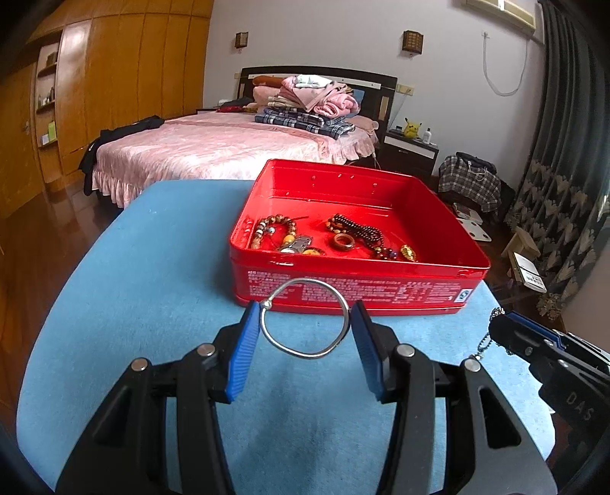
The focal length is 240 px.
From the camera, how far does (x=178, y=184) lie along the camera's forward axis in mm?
401

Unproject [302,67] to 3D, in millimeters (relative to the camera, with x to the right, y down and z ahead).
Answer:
(-52, -2023, 2027)

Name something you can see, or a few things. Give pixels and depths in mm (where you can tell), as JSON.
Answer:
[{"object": "thin silver bangle", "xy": [305, 356]}, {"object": "open red tin box", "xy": [355, 289], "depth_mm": 184}, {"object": "pink bed", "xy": [214, 149], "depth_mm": 744}, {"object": "gold charm", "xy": [407, 251], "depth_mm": 282}, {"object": "dark bead string", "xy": [355, 227]}]

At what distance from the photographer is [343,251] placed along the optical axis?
28.1 cm

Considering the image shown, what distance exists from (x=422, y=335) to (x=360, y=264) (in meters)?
0.103

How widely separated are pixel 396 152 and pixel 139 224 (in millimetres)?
1963

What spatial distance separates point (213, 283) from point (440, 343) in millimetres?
230

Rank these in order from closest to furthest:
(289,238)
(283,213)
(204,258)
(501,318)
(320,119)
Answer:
(501,318) → (204,258) → (289,238) → (283,213) → (320,119)

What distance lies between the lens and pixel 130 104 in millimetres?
1847

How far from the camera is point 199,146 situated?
0.789 metres

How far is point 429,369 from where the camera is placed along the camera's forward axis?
64mm

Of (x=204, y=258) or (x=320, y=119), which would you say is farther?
(x=320, y=119)

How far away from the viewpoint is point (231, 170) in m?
0.653

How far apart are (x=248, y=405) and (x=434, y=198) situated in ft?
1.081

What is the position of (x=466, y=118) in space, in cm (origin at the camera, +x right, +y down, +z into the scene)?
(151.7, -124.7, 158.1)

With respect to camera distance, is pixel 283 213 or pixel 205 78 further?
pixel 205 78

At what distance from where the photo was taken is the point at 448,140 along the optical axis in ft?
5.885

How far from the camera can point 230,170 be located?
0.651m
